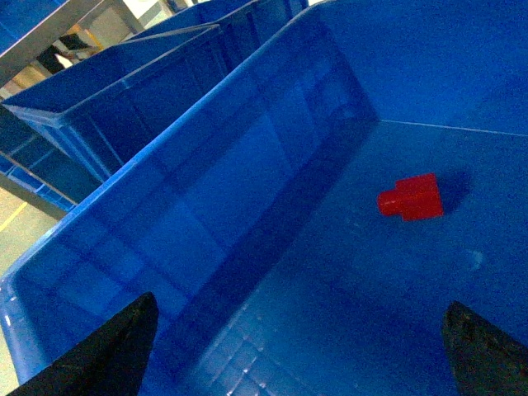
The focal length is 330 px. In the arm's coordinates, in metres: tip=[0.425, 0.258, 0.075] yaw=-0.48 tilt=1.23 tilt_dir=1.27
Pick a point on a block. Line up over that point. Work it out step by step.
Block: at (412, 198)
Spot straight below the gripper: (400, 385)
Offset right in the picture ≈ 0.044 m
Offset up in the picture ≈ 0.151 m
Picture right, in the arm's axes = (cos(yaw), sin(yaw)) = (cos(-0.48), sin(-0.48)) = (0.887, -0.462)
Picture up, in the arm's axes = (-sin(yaw), cos(yaw)) = (0.462, 0.887)
Move = offset right × picture right + offset up × picture up = 0.044 × (0.887, -0.462) + 0.151 × (0.462, 0.887) = (0.109, 0.114) m
Goal = tip + move = (0.425, 0.258) + (0.109, 0.114) = (0.534, 0.372) m
Length of the move = √(0.109² + 0.114²) = 0.158 m
Already lined up (within 0.02 m)? 0.158 ≥ 0.02, so no
